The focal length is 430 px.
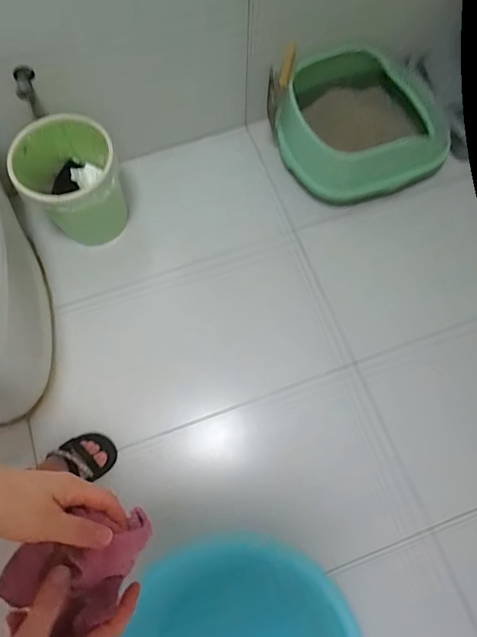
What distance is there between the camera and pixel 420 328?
3.592ft

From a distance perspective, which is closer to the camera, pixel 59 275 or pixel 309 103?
pixel 59 275

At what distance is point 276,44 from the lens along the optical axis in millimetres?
1025

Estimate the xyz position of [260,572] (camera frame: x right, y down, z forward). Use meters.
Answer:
(0.043, 0.500, 0.849)

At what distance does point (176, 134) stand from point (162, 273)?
1.305ft

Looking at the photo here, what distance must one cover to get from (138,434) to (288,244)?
63.6 centimetres

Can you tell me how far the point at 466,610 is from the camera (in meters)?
1.01

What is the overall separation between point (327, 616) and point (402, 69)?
133.3cm

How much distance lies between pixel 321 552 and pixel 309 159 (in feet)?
3.31

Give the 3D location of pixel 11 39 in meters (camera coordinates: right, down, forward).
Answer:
(-0.414, -0.508, 0.787)

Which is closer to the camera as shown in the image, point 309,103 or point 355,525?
point 355,525

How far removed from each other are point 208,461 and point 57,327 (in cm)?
50.7

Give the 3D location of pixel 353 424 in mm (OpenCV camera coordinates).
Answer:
(297, 272, 1114)

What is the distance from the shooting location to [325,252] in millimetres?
1189

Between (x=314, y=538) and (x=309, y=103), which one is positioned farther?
(x=309, y=103)

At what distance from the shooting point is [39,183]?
3.535 ft

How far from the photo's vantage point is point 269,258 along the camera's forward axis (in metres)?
1.20

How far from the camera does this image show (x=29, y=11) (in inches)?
27.36

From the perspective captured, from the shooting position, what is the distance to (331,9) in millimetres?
981

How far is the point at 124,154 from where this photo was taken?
1.25 metres

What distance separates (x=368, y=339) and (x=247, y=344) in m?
0.32
